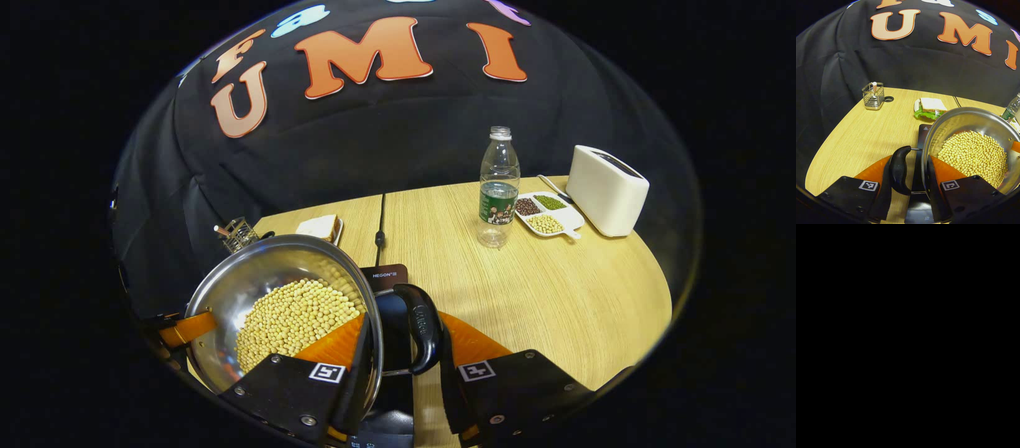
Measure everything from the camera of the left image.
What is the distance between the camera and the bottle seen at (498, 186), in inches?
The bottle seen at (498, 186) sits about 10.0in away.
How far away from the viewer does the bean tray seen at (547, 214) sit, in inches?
13.2in, roughly.
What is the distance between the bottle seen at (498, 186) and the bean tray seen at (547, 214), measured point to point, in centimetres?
It comes to 19.6cm.
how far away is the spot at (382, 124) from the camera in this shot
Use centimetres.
About 48.2cm.
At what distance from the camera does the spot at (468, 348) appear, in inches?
3.2in from the camera.
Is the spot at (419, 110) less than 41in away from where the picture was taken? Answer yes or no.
Yes.
